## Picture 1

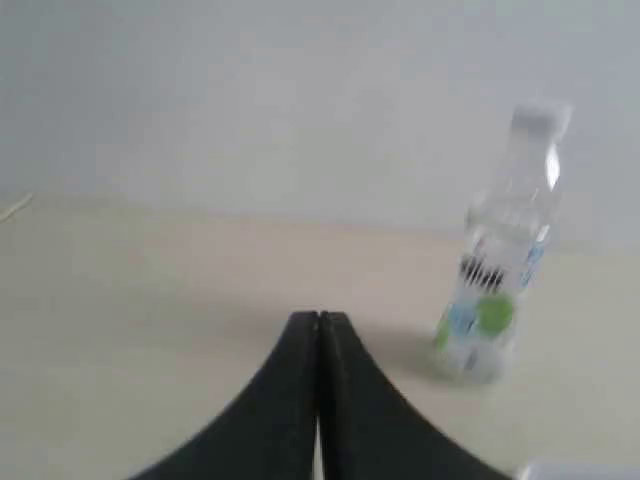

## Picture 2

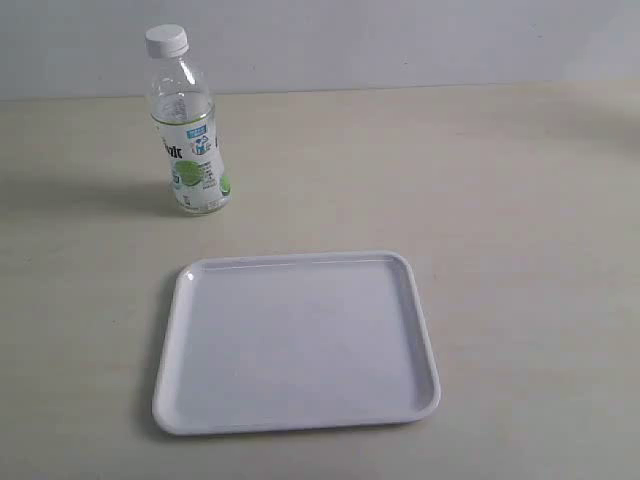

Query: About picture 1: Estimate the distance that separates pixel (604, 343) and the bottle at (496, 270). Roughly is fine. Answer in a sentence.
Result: From pixel (604, 343) to the bottle at (496, 270) it is 193 mm.
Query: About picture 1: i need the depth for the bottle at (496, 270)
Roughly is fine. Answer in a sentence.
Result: The bottle at (496, 270) is at a depth of 391 mm.
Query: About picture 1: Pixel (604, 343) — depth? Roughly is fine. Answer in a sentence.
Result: The camera depth at pixel (604, 343) is 492 mm.
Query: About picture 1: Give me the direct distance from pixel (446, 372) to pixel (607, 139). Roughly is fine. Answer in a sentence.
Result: Going straight from pixel (446, 372) to pixel (607, 139) covers 420 mm.
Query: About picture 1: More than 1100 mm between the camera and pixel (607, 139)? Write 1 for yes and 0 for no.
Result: 0
